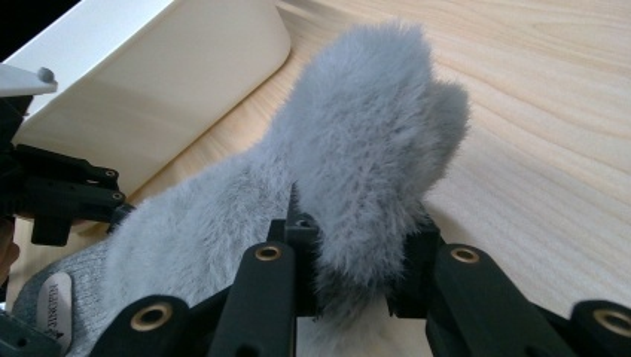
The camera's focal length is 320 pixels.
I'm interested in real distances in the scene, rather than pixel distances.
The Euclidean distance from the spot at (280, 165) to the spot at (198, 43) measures 16 centimeters.
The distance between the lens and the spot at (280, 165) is 11 centimeters.
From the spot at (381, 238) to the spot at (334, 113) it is 3 centimeters.
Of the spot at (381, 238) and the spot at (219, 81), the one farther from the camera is the spot at (219, 81).
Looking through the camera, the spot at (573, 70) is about 17 centimeters away.
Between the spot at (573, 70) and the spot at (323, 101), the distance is 16 centimeters.
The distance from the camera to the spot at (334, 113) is 8 centimeters.
